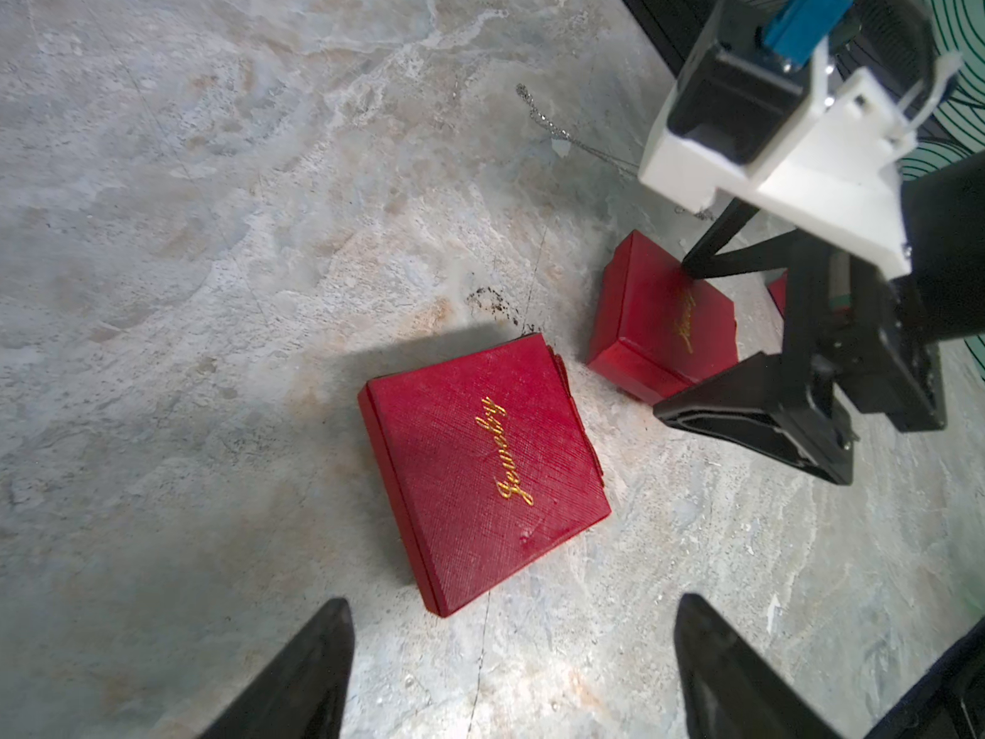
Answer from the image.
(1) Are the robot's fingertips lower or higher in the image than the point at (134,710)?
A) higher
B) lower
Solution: A)
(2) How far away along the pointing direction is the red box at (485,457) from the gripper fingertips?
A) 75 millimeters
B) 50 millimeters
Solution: A)
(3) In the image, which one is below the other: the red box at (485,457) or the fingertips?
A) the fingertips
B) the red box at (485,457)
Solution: A)
